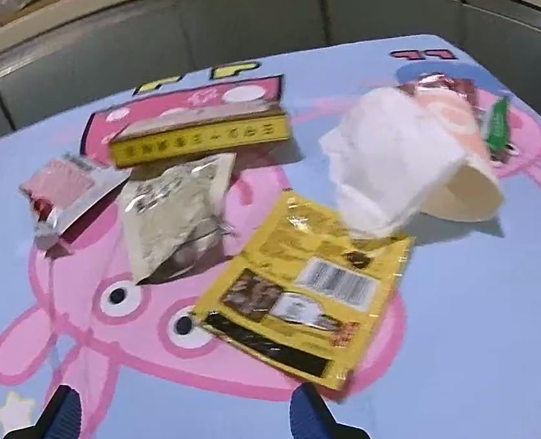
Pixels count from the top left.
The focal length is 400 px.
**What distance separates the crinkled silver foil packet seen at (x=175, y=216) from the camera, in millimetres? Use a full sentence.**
The crinkled silver foil packet seen at (x=175, y=216) is at a depth of 216 mm.

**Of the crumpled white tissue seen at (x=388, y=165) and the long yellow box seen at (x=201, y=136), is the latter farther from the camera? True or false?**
True.

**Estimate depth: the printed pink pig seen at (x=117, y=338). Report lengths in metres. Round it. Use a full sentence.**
The camera is separated from the printed pink pig seen at (x=117, y=338) by 0.18 m.

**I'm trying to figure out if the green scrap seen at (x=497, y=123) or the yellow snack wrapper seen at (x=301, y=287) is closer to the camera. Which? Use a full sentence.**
Of the green scrap seen at (x=497, y=123) and the yellow snack wrapper seen at (x=301, y=287), the shallower in depth is the yellow snack wrapper.

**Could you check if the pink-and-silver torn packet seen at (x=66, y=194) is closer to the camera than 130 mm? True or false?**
False.

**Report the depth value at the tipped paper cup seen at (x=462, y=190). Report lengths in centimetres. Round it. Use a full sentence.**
The estimated depth of the tipped paper cup seen at (x=462, y=190) from the camera is 21 cm.

